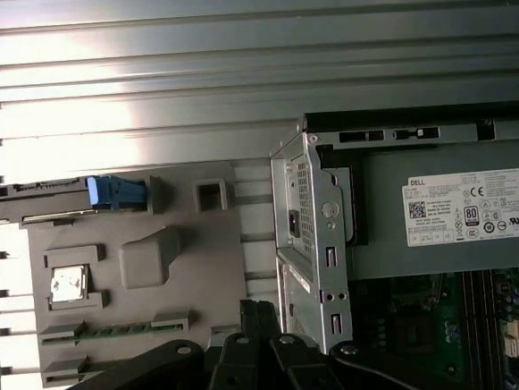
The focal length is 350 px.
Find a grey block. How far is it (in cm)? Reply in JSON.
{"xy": [146, 258], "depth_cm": 22.7}
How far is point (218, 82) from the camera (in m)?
0.381
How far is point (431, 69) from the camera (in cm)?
38.6
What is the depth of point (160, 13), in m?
0.383
